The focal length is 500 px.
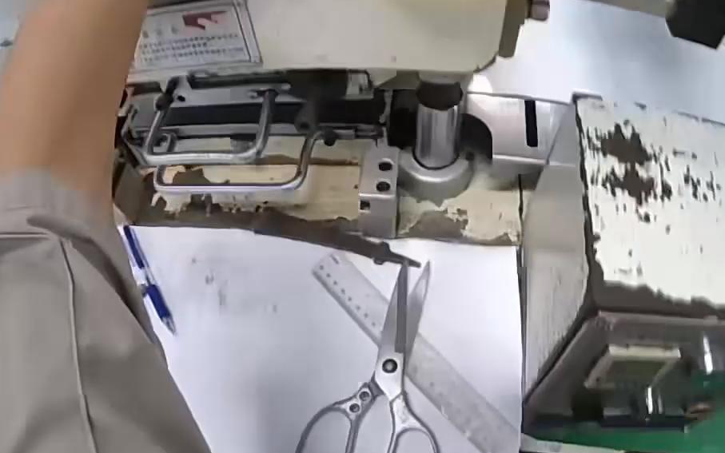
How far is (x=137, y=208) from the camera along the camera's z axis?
0.483m

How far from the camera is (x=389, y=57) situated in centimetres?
30.4

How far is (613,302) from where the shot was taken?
8.58 inches

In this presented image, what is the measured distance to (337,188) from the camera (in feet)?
1.520

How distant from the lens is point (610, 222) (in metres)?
0.239

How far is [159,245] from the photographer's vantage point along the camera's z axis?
0.458 m
